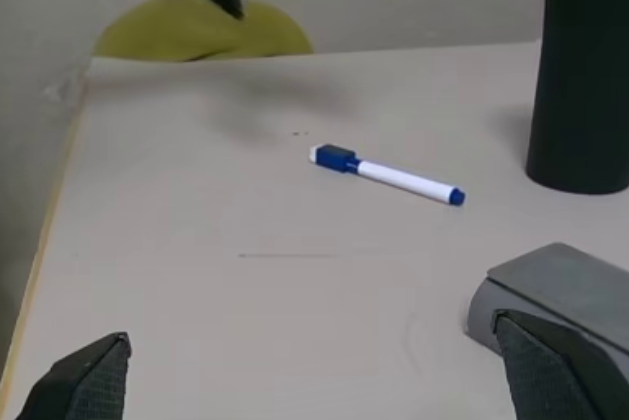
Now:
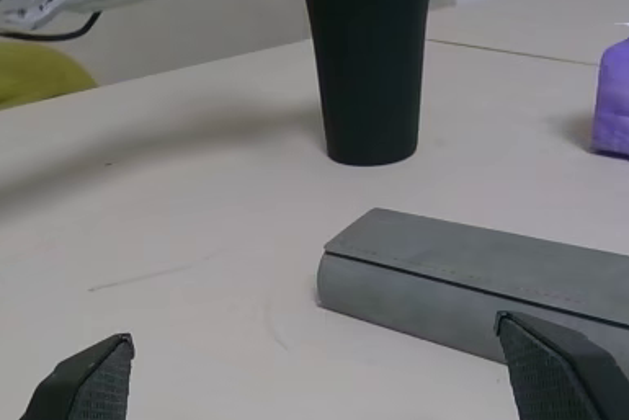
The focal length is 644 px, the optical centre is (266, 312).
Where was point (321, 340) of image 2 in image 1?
[455, 371]
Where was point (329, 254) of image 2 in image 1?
[490, 280]
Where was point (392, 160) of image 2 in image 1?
[599, 192]
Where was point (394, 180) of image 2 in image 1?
[594, 214]
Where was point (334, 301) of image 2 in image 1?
[482, 333]
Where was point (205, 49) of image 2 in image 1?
[431, 33]
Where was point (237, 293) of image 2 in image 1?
[383, 297]
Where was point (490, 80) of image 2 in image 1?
out of view
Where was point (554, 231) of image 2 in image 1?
out of view
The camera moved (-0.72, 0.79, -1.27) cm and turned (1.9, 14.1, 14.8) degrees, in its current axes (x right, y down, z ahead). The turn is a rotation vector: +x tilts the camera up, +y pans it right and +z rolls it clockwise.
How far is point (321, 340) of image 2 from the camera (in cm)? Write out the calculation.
In image 1: (455, 371)
Lens distortion: small
Corrected for the turn = (455, 371) rotated by (-1.9, -14.1, -14.8) degrees = (304, 361)
Disparity in y = 361 - 340 = 21 px
Pixels from centre = 361 - 312 = 49 px
Depth = (focal length * move down - pixels from centre * move ahead) / disparity = (644 * 0.79 - 49 * (-1.27)) / 21 = (508.76 - (-62.23)) / 21 = 570.99 / 21 = 27.2 cm
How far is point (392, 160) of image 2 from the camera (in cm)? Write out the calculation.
In image 1: (599, 192)
Lens distortion: small
Corrected for the turn = (599, 192) rotated by (-1.9, -14.1, -14.8) degrees = (383, 168)
Disparity in x = 383 - 392 = -9 px, too small to triangulate
Estimated depth: about 42.5 cm
